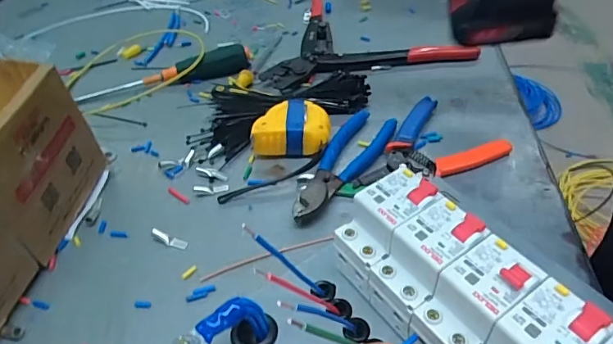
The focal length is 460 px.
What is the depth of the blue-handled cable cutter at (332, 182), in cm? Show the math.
Edges: (293, 216), (395, 118)
Actual size across the line of sight ~ 13.1 cm
Size in pixels = sqrt((395 - 293)**2 + (216 - 118)**2) = 141 px
Distance from the camera = focal length * actual size / size in pixels = 460 * 13.1 / 141 = 42.7 cm
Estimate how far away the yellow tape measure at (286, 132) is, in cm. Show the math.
Edges: (250, 129), (331, 129)
Actual size across the line of sight ~ 8.0 cm
Size in pixels = 331 - 250 = 81 px
Distance from the camera = focal length * actual size / size in pixels = 460 * 8.0 / 81 = 45.4 cm
